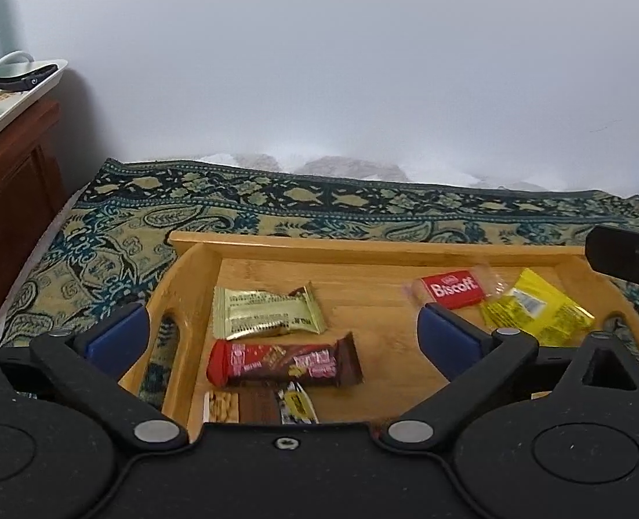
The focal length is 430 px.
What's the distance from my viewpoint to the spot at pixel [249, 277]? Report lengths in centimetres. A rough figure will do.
33 centimeters

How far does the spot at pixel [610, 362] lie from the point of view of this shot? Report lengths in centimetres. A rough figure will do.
8 centimeters

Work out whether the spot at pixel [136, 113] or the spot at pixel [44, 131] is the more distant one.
the spot at pixel [136, 113]

